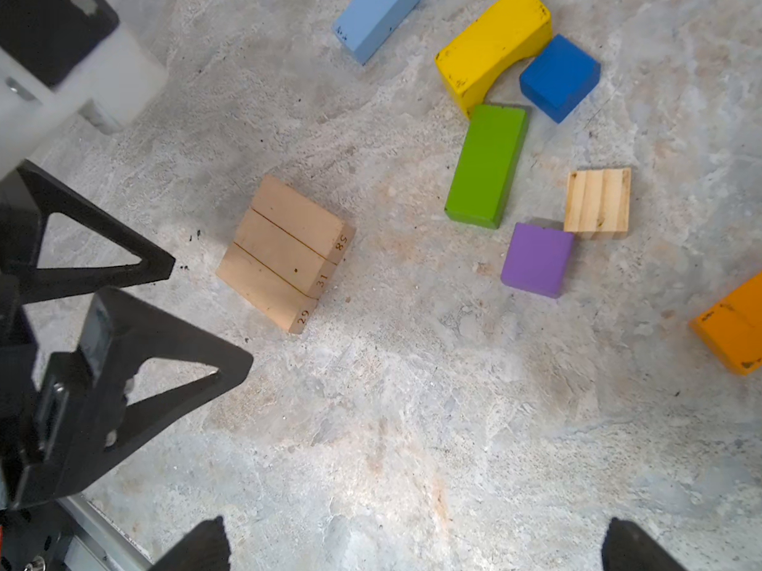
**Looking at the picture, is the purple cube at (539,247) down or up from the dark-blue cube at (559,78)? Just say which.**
down

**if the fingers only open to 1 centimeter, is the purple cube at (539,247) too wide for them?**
yes

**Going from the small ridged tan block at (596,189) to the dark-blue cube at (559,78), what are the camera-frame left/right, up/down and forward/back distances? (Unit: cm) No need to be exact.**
left 1 centimeter, then up 6 centimeters, then forward 1 centimeter

